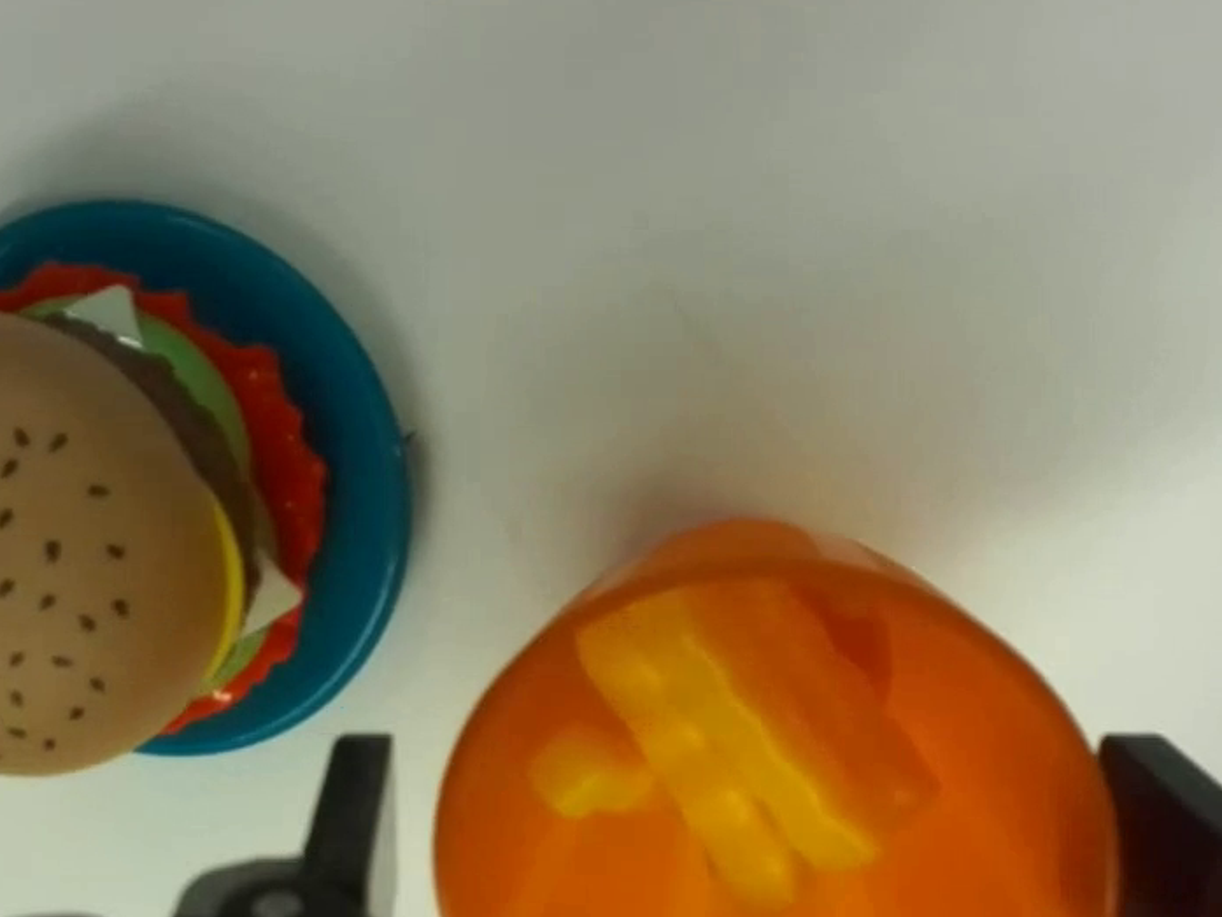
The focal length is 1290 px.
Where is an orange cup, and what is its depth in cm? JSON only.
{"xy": [781, 838], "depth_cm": 18.6}
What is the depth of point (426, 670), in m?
0.236
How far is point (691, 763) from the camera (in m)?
0.185
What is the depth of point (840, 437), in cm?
21.1
